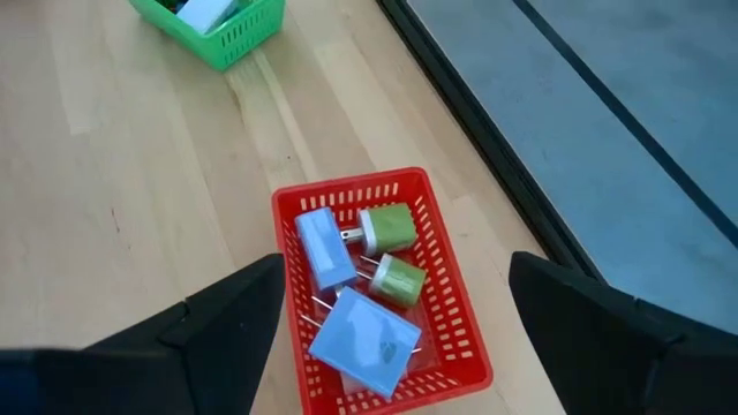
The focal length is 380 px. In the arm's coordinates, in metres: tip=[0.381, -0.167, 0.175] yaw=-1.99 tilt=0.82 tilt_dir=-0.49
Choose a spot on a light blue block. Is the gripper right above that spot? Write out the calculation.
Light blue block: at (364, 341)
Spot straight below the gripper: (368, 333)
Error right in the picture ~ -0.002 m
Error up in the picture ~ -0.005 m
Picture right, in the arm's axes = (cos(yaw), sin(yaw)) = (cos(-1.99), sin(-1.99)) = (-0.407, -0.913)
Picture up, in the arm's axes = (-sin(yaw), cos(yaw)) = (0.913, -0.407)
Move = error right * picture right + error up * picture up = -0.002 * (-0.407, -0.913) + (-0.005) * (0.913, -0.407) = (-0.004, 0.004) m
New position = tip + move = (0.381, -0.167) + (-0.004, 0.004) = (0.377, -0.163) m
Distance to move = sqrt((-0.004)**2 + 0.004**2) = 0.006 m
Lined up (within 0.02 m)? 0.006 < 0.02, so yes
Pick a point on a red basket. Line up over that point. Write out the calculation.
Red basket: at (450, 369)
Spot straight below the gripper: (368, 333)
Error right in the picture ~ 0.061 m
Error up in the picture ~ -0.018 m
Picture right, in the arm's axes = (cos(yaw), sin(yaw)) = (cos(-1.99), sin(-1.99)) = (-0.407, -0.913)
Picture up, in the arm's axes = (-sin(yaw), cos(yaw)) = (0.913, -0.407)
Move = error right * picture right + error up * picture up = 0.061 * (-0.407, -0.913) + (-0.018) * (0.913, -0.407) = (-0.041, -0.048) m
New position = tip + move = (0.381, -0.167) + (-0.041, -0.048) = (0.340, -0.215) m
Distance to move = sqrt((-0.041)**2 + (-0.048)**2) = 0.063 m
Lined up to begin with (within 0.02 m)? 0.063 >= 0.02, so no
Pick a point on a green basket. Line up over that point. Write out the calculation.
Green basket: at (228, 42)
Spot straight below the gripper: (368, 333)
Error right in the picture ~ -0.129 m
Error up in the picture ~ 0.257 m
Picture right, in the arm's axes = (cos(yaw), sin(yaw)) = (cos(-1.99), sin(-1.99)) = (-0.407, -0.913)
Picture up, in the arm's axes = (-sin(yaw), cos(yaw)) = (0.913, -0.407)
Move = error right * picture right + error up * picture up = -0.129 * (-0.407, -0.913) + 0.257 * (0.913, -0.407) = (0.287, 0.013) m
New position = tip + move = (0.381, -0.167) + (0.287, 0.013) = (0.668, -0.154) m
Distance to move = sqrt(0.287**2 + 0.013**2) = 0.287 m
Lined up to begin with (within 0.02 m)? 0.287 >= 0.02, so no
